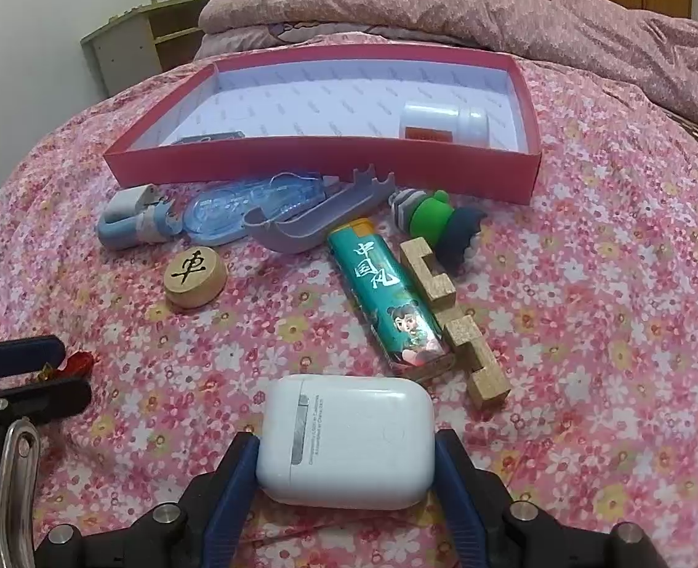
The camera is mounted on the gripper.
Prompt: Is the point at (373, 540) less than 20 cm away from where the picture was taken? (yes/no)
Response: yes

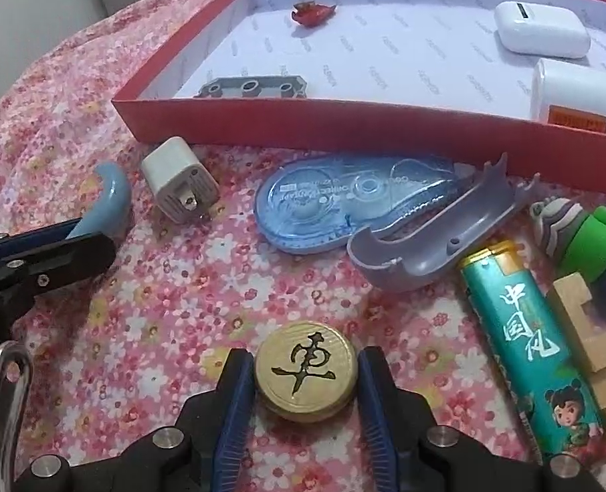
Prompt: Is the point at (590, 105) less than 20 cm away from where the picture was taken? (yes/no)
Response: yes

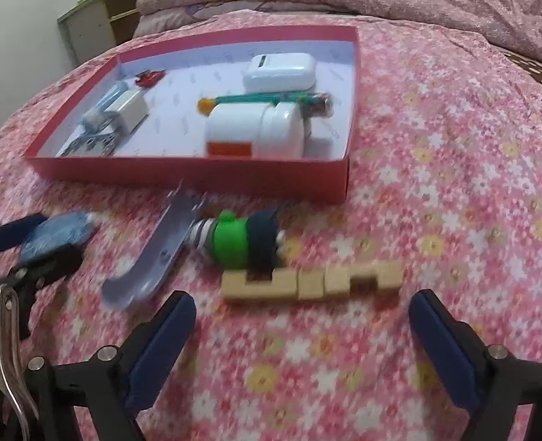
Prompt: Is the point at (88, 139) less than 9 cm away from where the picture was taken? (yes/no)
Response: no

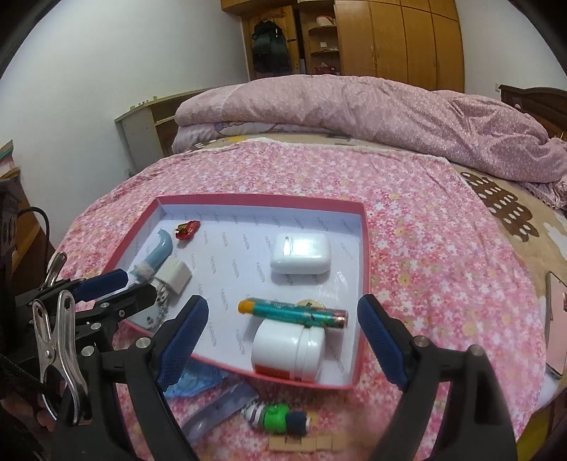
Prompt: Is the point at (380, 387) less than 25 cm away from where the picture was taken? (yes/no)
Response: yes

